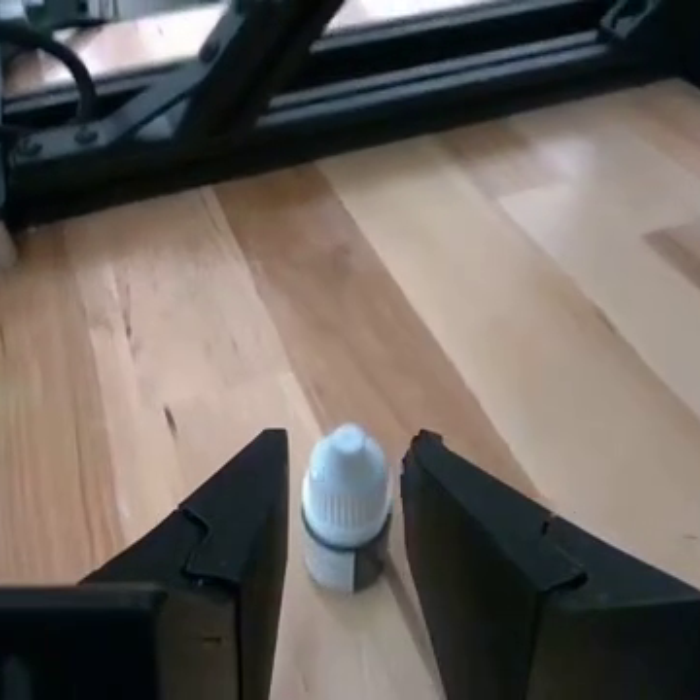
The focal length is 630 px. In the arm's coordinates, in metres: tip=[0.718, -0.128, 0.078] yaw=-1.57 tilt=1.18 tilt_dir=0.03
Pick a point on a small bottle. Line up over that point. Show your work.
Small bottle: pixel (349, 508)
Going straight down, the gripper lands at: (357, 495)
Offset right in the image ≈ -0.001 m
Offset up in the image ≈ -0.001 m
Image right, in the arm's axes = (cos(yaw), sin(yaw)) = (cos(-1.57), sin(-1.57)) = (0.001, -1.000)
Image up, in the arm's axes = (-sin(yaw), cos(yaw)) = (1.000, 0.001)
Move = offset right * image right + offset up * image up = -0.001 * (0.001, -1.000) + (-0.001) * (1.000, 0.001) = (-0.001, 0.001) m
Goal = tip + move = (0.718, -0.128) + (-0.001, 0.001) = (0.717, -0.127) m
Length of the move = sqrt((-0.001)^2 + 0.001^2) = 0.001 m
Lined up to begin with (within 0.02 m)? 0.001 < 0.02, so yes
